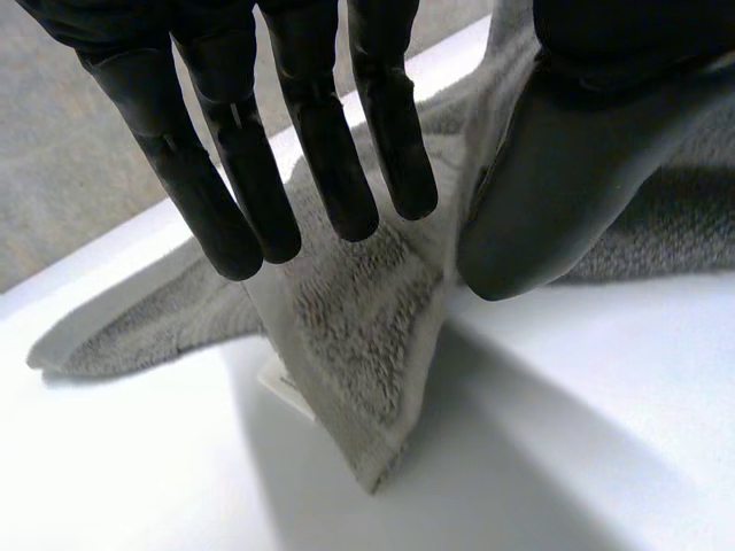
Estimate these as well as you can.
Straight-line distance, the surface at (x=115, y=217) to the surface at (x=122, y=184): 46 millimeters.
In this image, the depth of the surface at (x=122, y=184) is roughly 589 millimeters.
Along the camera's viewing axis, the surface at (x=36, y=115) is 526 millimeters out.
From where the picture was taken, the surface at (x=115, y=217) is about 598 millimeters away.
